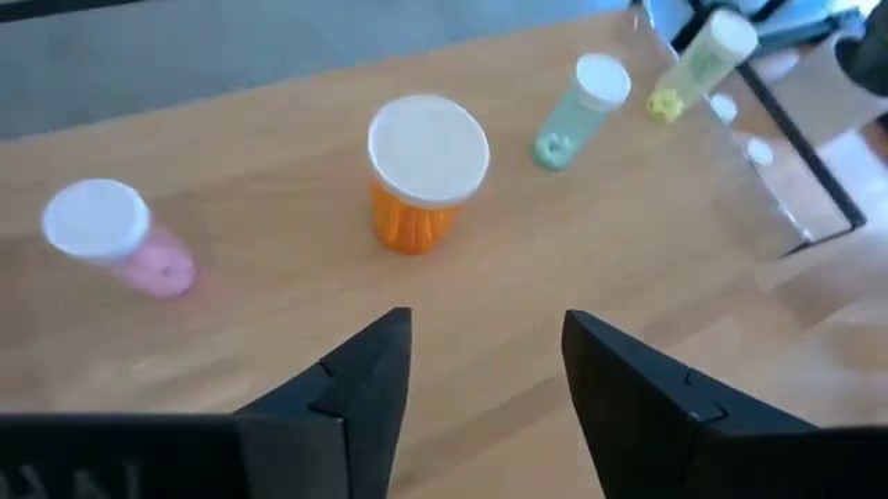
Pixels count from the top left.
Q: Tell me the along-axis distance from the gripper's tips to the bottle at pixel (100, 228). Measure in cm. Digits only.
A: 3.6
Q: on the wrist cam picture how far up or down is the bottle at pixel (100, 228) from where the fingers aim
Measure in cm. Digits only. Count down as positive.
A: -1.6
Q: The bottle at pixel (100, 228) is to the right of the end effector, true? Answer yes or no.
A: no
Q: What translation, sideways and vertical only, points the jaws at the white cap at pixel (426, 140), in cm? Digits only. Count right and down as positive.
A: [-1.8, -3.8]
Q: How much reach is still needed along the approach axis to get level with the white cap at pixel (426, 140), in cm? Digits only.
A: 7.6
